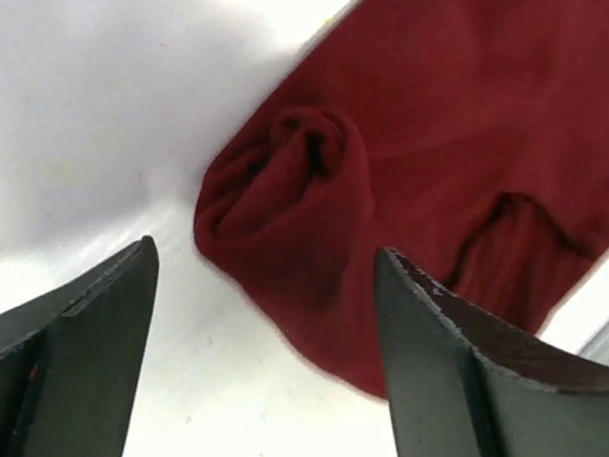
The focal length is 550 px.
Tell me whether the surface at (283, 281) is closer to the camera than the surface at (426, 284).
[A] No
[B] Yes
A
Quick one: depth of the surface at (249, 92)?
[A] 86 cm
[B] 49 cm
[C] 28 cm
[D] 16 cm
D
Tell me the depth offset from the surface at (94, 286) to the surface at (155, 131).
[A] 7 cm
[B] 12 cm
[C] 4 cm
C
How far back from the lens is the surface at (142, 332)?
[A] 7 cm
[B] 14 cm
B
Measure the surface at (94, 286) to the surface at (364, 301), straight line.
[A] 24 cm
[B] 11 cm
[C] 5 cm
B
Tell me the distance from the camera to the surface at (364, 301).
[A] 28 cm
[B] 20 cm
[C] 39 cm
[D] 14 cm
B
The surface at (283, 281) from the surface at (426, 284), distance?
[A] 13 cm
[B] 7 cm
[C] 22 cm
B
